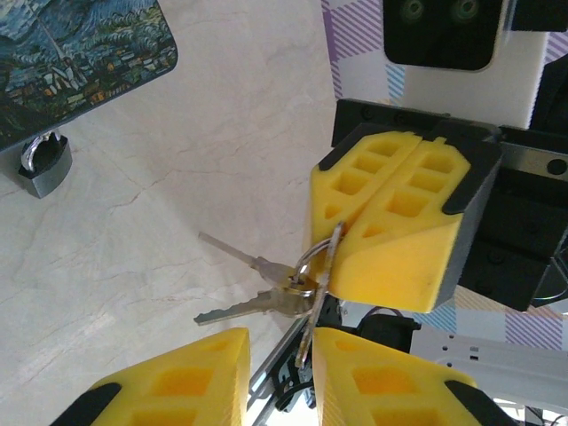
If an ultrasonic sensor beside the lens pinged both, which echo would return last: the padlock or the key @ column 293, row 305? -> The padlock.
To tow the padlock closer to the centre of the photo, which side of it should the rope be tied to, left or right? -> Right.
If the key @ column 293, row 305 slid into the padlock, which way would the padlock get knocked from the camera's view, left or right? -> Left.
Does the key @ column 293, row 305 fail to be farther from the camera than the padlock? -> Yes.
